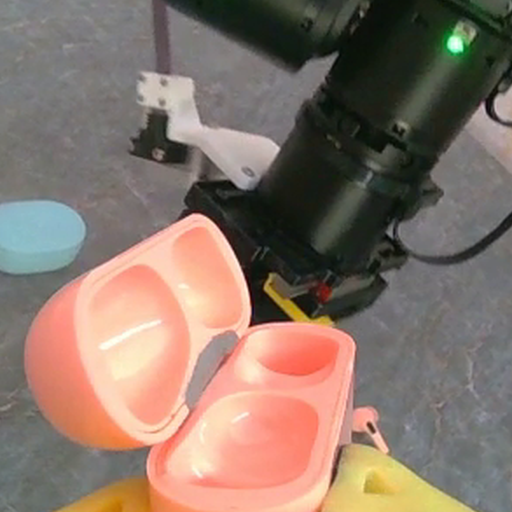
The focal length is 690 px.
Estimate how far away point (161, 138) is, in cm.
31.8
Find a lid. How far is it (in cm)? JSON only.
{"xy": [116, 345], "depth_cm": 8.8}
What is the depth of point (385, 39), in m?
0.242
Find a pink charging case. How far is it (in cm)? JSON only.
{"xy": [243, 462], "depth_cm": 8.5}
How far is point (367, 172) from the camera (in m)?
0.256
